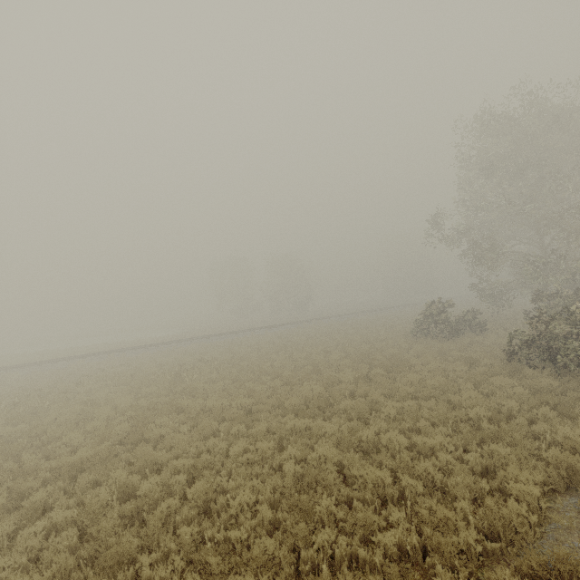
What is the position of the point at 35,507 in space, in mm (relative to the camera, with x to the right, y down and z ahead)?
(-6369, 5461, 7266)

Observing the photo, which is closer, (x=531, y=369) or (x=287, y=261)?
(x=531, y=369)

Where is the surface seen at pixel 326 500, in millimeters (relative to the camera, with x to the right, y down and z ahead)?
(749, 4300, 5918)

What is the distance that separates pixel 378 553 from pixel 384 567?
24 cm

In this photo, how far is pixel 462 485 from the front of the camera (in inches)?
237

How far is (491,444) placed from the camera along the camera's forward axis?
7.06 metres

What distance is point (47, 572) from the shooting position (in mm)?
4887

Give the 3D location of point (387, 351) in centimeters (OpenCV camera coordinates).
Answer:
(647, 406, 1927)

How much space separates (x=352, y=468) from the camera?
7.09 m

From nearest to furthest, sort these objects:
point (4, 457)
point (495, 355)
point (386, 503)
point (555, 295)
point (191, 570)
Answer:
point (191, 570) < point (386, 503) < point (4, 457) < point (495, 355) < point (555, 295)

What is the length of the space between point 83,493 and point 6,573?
2.65 metres

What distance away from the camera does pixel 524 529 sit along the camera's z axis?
4.84 m

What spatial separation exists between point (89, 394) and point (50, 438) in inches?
231

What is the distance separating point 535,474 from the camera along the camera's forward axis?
19.2 ft

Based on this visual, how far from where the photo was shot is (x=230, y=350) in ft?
78.0

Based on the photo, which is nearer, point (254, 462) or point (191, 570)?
point (191, 570)

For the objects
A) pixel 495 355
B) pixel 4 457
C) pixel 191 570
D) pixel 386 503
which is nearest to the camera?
pixel 191 570

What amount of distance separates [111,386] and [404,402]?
52.5 ft

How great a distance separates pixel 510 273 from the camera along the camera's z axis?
113 feet

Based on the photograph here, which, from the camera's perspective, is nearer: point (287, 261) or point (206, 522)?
point (206, 522)

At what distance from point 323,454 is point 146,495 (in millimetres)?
4520

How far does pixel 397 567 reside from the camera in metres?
4.36
